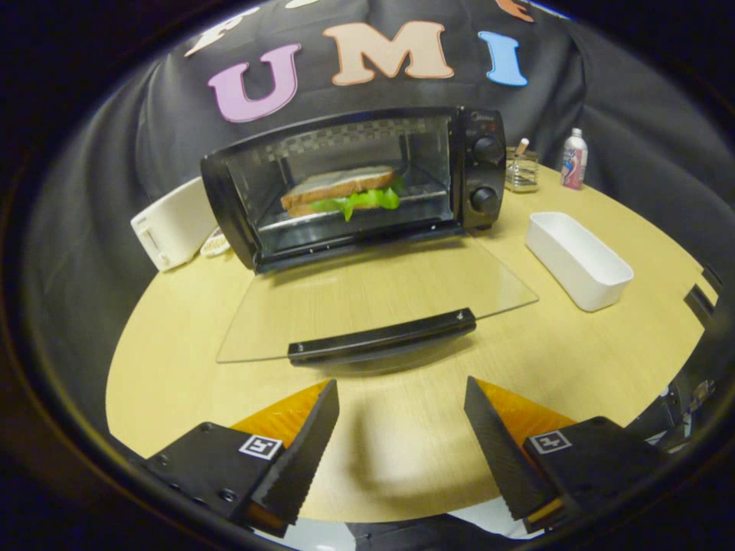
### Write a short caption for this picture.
Sandwich in an open toaster oven

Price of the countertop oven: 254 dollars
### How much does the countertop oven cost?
The countertop oven costs 254 dollars.

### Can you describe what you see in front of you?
A black toaster oven with its door open stands on a pale wooden table, with a sandwich and some green lettuce inside. A white container and a small bottle are off to the right, and a white appliance is to the left. Colorful letters hang on the dark cloth behind, and my two gripper fingers are in the foreground.

### The black handle @ (383, 337) — depth (centimetres)? Roughly is fine.
Approximately 16cm.

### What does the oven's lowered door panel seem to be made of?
It seems to be made of clear glass.

